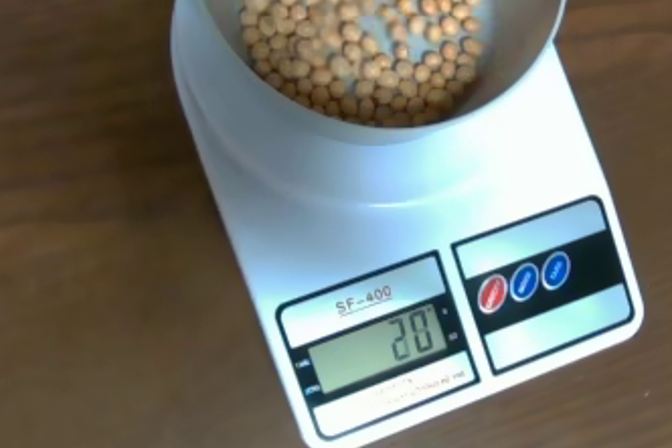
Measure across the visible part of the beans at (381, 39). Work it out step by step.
Physical size ≈ 8.6 cm
Edge pixels: (243, 39), (480, 39)
Size in the image = 480 - 243 = 237 px
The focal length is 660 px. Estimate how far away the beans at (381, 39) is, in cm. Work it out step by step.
Distance from the camera = focal length × physical size / size in the image = 660 × 8.6 / 237 = 23.9 cm
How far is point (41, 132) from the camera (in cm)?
26.0
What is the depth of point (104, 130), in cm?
26.4
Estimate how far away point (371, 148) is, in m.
0.227
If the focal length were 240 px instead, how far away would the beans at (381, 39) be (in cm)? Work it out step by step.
Distance from the camera = focal length × physical size / size in the image = 240 × 8.6 / 237 = 8.7 cm
